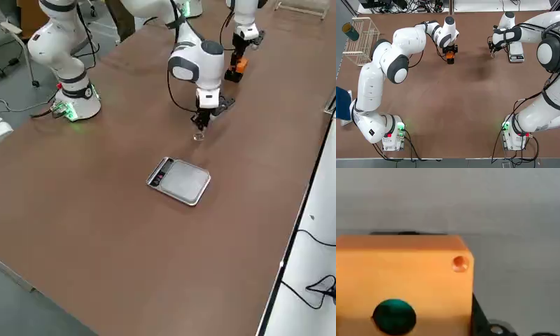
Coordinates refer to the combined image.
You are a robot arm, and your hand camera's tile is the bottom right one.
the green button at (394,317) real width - 2.1 centimetres
